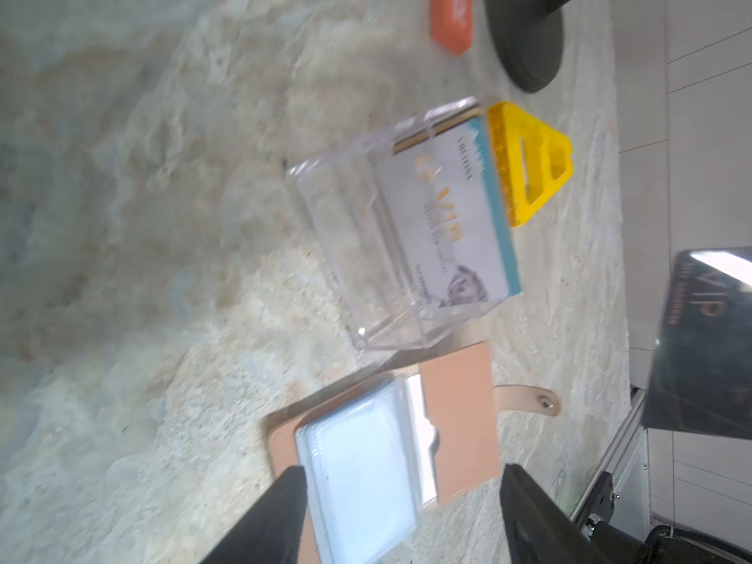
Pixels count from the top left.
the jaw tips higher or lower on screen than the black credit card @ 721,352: lower
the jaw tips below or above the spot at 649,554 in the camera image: above
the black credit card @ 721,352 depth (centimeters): 15.2
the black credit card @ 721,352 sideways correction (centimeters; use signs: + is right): 15.5
